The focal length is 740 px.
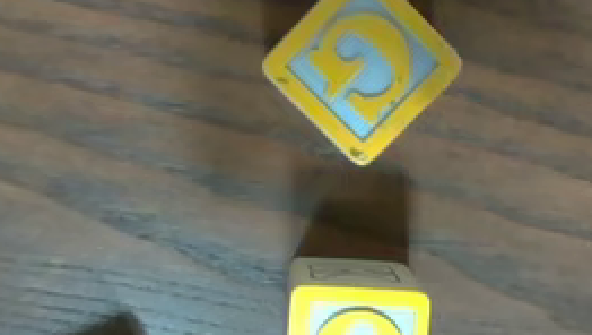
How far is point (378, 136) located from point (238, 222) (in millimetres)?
49

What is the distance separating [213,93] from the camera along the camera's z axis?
0.593 ft

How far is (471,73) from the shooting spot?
0.181 meters

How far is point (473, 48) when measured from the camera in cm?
18.1

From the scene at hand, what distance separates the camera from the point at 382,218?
18.4 centimetres

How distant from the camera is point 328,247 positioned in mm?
184

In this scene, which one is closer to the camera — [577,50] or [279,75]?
[279,75]

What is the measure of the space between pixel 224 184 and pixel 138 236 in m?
0.025

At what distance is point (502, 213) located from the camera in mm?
184

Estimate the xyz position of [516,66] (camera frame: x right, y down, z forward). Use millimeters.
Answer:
(53, -24, 181)

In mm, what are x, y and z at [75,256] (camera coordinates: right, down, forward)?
(-56, 23, 183)

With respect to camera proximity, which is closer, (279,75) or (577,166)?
(279,75)

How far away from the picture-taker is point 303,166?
0.182 meters

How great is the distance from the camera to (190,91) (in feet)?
0.593

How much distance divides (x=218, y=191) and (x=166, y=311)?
34mm

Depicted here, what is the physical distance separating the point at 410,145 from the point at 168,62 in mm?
62

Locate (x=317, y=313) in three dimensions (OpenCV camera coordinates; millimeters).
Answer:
(4, 31, 154)

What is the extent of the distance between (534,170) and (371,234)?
0.140 feet

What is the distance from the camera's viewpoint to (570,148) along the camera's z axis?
0.600 feet
